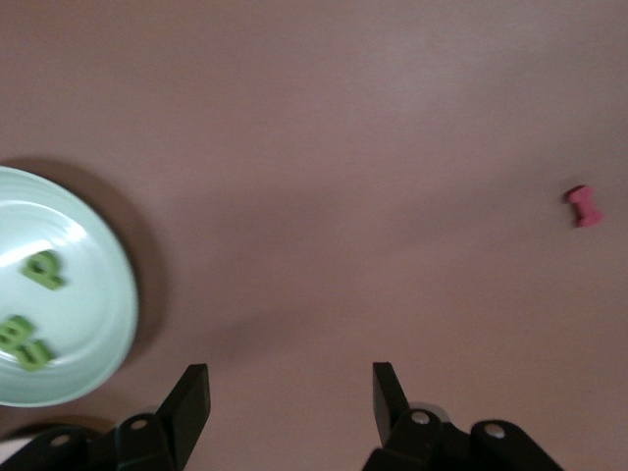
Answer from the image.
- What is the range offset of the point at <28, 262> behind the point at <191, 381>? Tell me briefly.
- Close to 17 centimetres.
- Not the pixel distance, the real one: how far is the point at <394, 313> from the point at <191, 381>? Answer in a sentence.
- My estimate is 22 centimetres.
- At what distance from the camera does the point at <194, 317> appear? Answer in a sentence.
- It's about 33 centimetres away.
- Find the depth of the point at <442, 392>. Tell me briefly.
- Maybe 34 centimetres.
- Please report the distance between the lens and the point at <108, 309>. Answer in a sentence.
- I'd say 32 centimetres.
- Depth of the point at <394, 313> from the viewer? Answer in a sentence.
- It's about 33 centimetres away.
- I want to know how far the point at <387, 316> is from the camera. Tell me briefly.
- 33 centimetres.
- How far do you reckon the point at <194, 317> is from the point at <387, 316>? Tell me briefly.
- Roughly 17 centimetres in a straight line.
